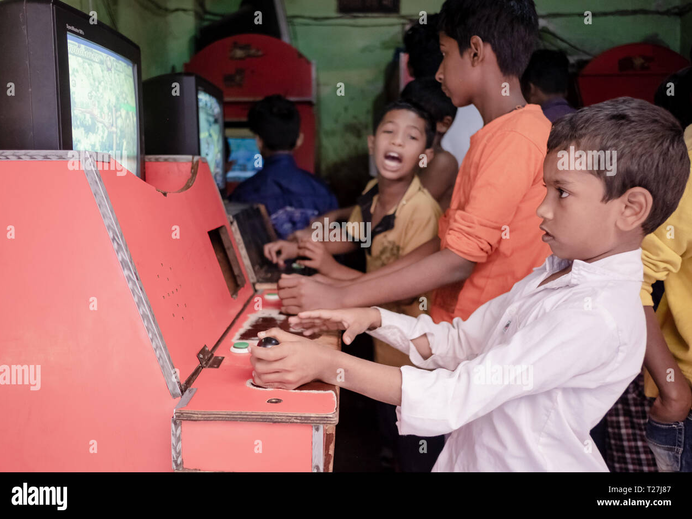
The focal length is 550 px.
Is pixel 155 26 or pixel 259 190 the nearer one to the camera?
pixel 259 190

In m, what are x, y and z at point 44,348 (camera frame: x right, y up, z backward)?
(-0.49, -0.15, -0.90)

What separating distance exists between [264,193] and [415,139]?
106cm

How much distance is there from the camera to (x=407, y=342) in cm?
128

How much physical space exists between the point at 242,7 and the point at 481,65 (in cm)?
317

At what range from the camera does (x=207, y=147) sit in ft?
7.02

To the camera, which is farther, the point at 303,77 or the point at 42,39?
the point at 303,77

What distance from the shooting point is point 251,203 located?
241 centimetres

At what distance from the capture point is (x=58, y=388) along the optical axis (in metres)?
0.90

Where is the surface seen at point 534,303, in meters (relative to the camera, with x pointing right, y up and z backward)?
(0.35, -0.08, -1.04)

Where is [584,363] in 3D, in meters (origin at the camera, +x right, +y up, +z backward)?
(0.39, -0.17, -0.91)

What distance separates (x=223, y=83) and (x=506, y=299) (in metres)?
2.93

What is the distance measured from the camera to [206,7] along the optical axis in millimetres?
4241

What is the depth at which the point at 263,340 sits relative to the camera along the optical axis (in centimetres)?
96

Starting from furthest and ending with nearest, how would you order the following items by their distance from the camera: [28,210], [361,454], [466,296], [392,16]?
[392,16], [361,454], [466,296], [28,210]

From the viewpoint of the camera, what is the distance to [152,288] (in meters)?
0.96

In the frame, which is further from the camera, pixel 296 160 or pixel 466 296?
pixel 296 160

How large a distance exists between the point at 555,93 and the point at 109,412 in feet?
9.62

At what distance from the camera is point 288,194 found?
2.84 meters

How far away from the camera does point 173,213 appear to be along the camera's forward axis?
122 cm

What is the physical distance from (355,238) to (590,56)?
3.30 m

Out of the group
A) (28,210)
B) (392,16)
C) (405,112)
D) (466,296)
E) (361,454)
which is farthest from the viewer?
(392,16)
